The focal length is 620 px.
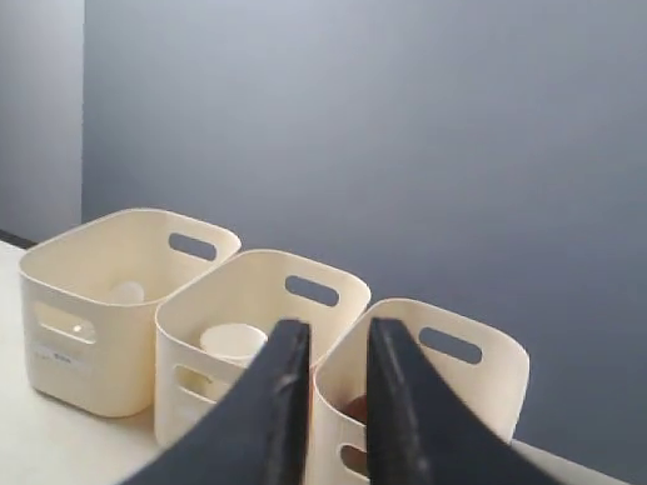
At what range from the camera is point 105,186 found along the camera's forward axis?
4.395 ft

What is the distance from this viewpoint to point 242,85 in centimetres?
111.5

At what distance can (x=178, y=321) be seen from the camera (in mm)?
669

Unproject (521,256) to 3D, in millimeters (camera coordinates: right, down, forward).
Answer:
(326, 24, 1012)

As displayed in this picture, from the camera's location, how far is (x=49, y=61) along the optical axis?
1359mm

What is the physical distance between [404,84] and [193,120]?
429 mm

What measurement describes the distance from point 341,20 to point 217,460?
100.8 centimetres

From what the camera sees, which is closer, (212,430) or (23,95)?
(212,430)

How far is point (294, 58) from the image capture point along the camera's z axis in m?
1.056

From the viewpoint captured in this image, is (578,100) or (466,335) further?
(578,100)

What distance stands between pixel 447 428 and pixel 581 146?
936 mm

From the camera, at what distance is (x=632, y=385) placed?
1.007 m

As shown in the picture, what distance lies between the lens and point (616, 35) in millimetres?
856

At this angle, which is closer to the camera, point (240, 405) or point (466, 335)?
point (240, 405)

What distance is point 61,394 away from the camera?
697 millimetres

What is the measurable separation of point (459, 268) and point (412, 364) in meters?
0.987

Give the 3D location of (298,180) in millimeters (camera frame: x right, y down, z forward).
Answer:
(-46, -114, 1132)
